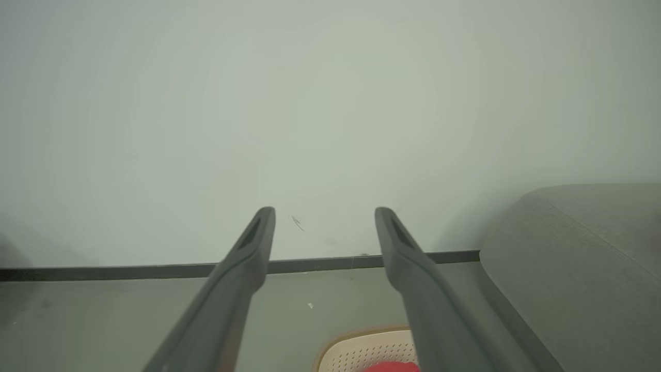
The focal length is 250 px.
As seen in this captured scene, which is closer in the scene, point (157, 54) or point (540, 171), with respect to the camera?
point (157, 54)

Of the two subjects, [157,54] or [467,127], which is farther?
[467,127]

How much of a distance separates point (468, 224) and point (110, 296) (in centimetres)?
92.6

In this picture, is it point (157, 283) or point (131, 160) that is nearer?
point (131, 160)

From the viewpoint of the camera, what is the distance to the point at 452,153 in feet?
1.901

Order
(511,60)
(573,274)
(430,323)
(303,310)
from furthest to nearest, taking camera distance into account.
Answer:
(303,310), (511,60), (573,274), (430,323)

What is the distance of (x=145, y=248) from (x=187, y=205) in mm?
177

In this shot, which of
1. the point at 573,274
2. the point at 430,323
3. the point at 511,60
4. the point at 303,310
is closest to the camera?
the point at 430,323

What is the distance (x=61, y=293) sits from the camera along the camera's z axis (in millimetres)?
568

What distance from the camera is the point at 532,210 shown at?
1.645 ft

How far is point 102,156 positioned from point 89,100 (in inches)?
4.43

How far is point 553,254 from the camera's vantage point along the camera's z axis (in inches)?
17.30

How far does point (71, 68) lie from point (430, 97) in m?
0.657

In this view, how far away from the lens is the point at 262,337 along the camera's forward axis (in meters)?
0.536

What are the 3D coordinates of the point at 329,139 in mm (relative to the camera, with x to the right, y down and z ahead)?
(2, -85, 530)

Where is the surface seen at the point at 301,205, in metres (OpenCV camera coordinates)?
(-0.066, 0.059, 0.603)

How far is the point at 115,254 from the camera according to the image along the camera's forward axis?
612 mm

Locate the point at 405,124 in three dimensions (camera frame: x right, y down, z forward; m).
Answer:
(0.161, -0.119, 0.531)

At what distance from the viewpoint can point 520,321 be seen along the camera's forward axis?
50.7 centimetres

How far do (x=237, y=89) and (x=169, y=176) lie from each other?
0.788ft

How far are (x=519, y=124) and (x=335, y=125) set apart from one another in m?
0.421

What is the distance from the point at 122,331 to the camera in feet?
1.687

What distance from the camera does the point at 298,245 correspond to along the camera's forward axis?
663mm
